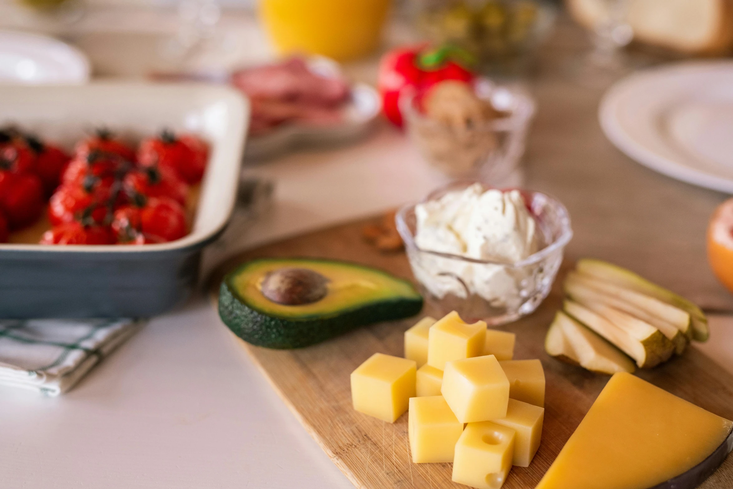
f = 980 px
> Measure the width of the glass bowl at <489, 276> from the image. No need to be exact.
Close to 8cm.
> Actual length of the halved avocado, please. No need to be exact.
It's about 11cm long.
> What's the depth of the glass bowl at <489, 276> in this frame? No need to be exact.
Somewhere near 52cm.
